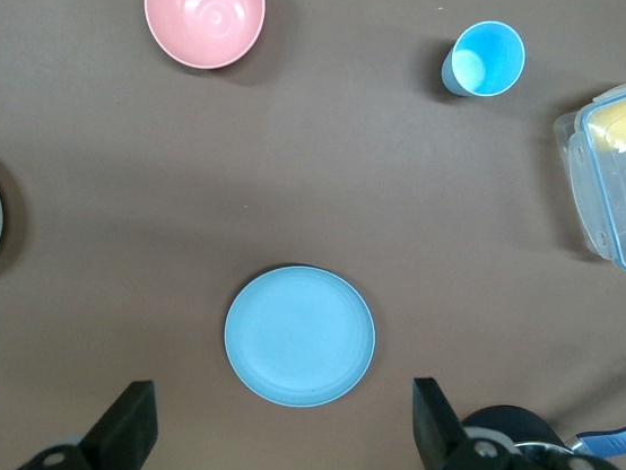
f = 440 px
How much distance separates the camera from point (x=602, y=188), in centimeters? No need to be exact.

48 cm.

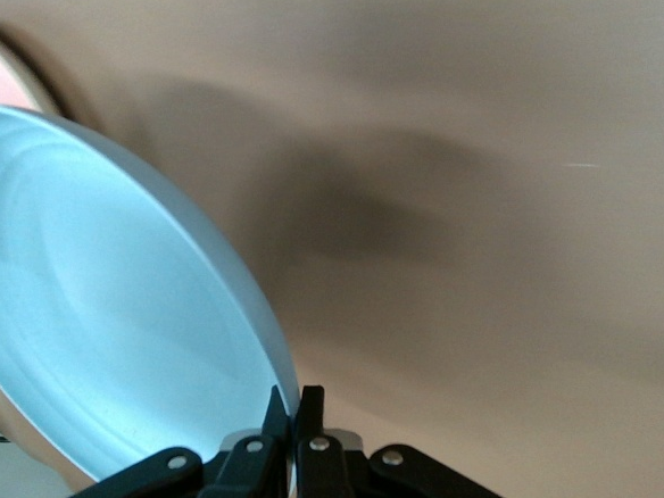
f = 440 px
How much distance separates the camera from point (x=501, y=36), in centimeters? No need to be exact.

18 cm.

